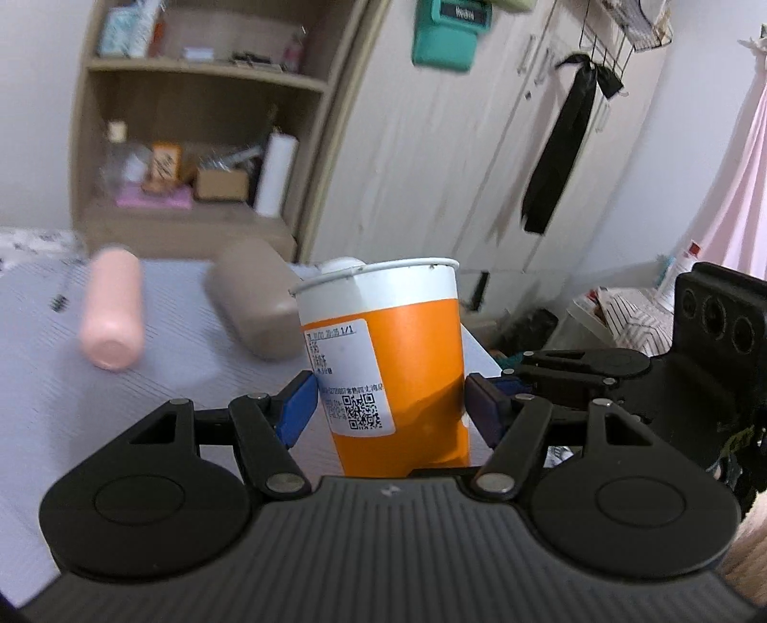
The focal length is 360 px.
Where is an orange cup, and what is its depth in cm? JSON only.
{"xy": [382, 327], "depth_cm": 12.2}
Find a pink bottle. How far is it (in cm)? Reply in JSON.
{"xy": [113, 314], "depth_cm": 21.0}
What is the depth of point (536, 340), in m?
1.240
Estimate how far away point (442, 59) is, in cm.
55.1
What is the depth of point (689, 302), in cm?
14.2
